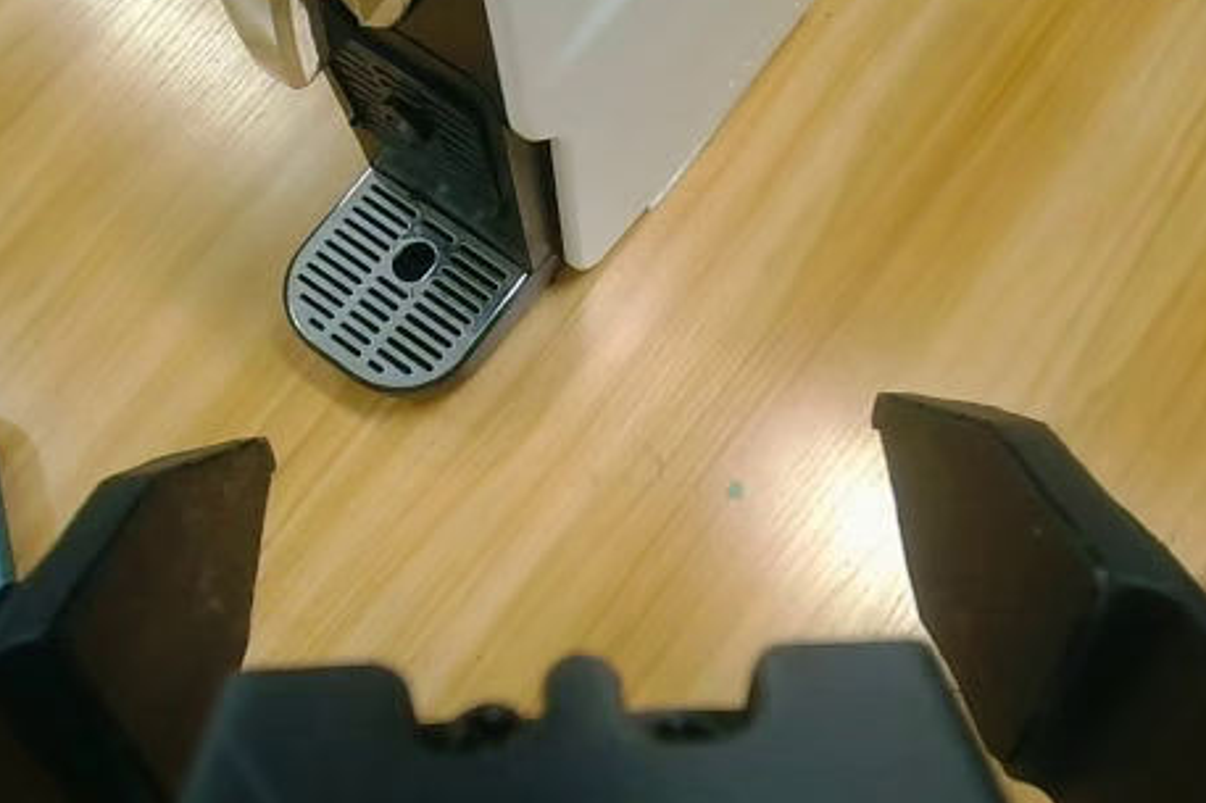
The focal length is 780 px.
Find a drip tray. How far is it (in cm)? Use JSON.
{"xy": [398, 293], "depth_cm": 31.1}
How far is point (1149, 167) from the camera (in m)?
0.336
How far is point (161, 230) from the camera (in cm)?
35.1
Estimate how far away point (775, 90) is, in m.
0.352
